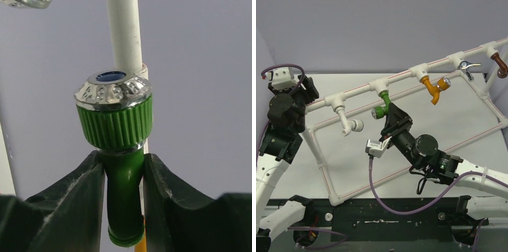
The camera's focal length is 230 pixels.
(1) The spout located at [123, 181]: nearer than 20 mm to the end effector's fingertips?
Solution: No.
